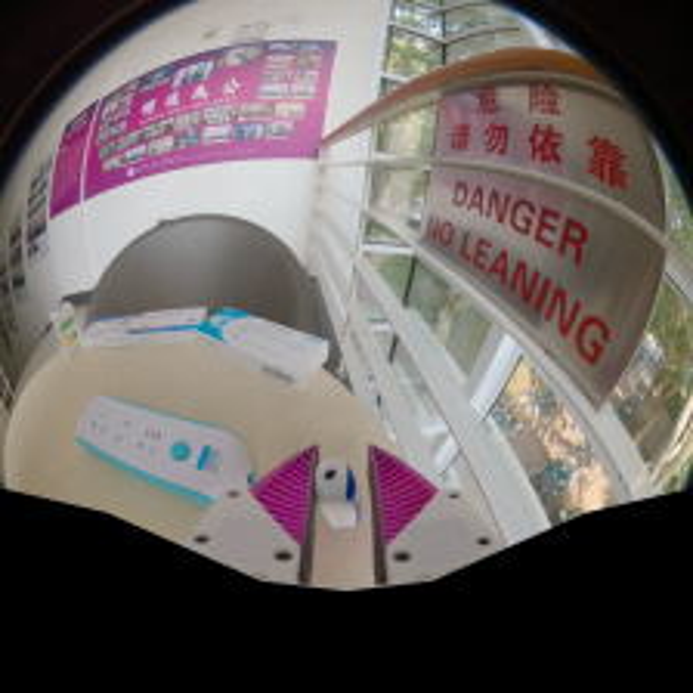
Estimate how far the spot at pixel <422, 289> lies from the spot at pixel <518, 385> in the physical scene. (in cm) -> 131.5
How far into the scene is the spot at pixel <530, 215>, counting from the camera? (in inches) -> 8.1
